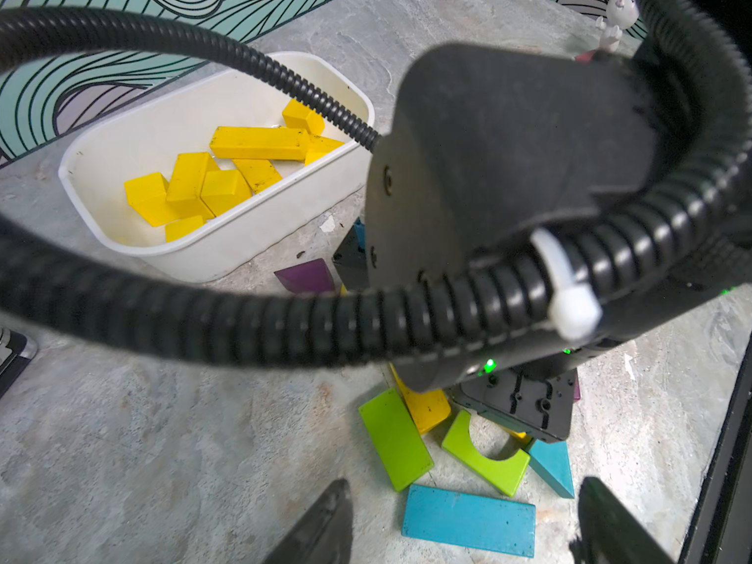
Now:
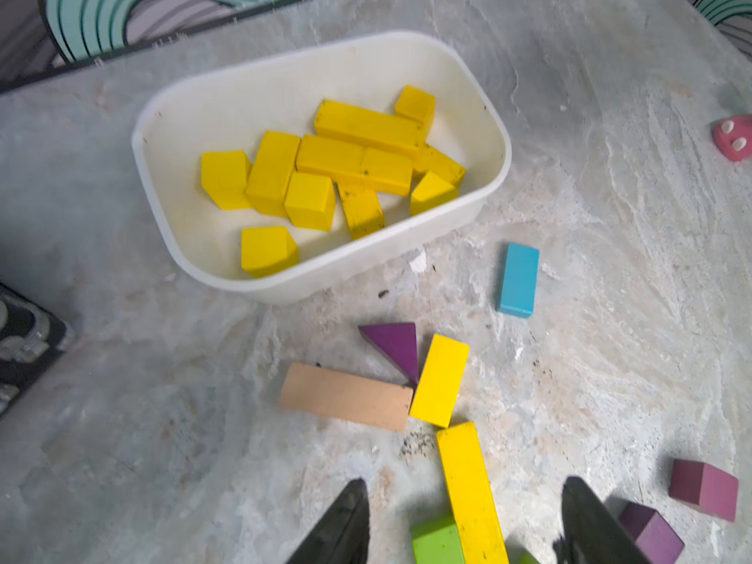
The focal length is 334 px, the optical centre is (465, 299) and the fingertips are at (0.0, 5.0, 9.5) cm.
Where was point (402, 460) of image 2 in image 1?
[337, 373]
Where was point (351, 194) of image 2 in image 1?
[260, 183]
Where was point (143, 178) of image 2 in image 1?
[70, 195]
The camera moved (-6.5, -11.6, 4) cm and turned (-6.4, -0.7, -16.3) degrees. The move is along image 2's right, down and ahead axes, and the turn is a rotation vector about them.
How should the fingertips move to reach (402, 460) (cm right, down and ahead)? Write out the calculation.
Match in image 1: (337, 373)
Lens distortion: small
Corrected for the turn = (337, 373) rotated by (6.4, 0.7, 16.3) degrees = (333, 298)
Parallax in y = 298 − 460 = -162 px
Pixels from centre = 298 − 299 = -1 px
Depth = (focal length × move down − pixels from centre × move ahead) ÷ parallax = (334 × (-11.6) − (-1) × 4) ÷ (-162) = (-3874.4 − (-4)) ÷ (-162) = -3870.4 ÷ (-162) = 23.9 cm
Right of the camera ≈ -4.5 cm
Down from the camera ≈ 10.8 cm
Offset = (right, down, depth) − fingertips = (-4.5, 10.8, 23.9) − (0.0, 5.0, 9.5) = (-4.5, 5.8, 14.4) cm
Would closing now pinch that exact spot? no
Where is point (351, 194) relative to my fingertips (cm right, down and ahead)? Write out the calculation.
Match in image 1: (260, 183)
Lens distortion: small
Corrected for the turn = (260, 183) rotated by (6.4, 0.7, 16.3) degrees = (302, 85)
Parallax in y = 85 − 194 = -109 px
Pixels from centre = 85 − 299 = -214 px
Depth = (focal length × move down − pixels from centre × move ahead) ÷ parallax = (334 × (-11.6) − (-214) × 4) ÷ (-109) = (-3874.4 − (-856)) ÷ (-109) = -3018.4 ÷ (-109) = 27.7 cm
Right of the camera ≈ -9.4 cm
Down from the camera ≈ -8.2 cm
Offset = (right, down, depth) − fingertips = (-9.4, -8.2, 27.7) − (0.0, 5.0, 9.5) = (-9.4, -13.2, 18.2) cm
Would closing now pinch that exact spot? no
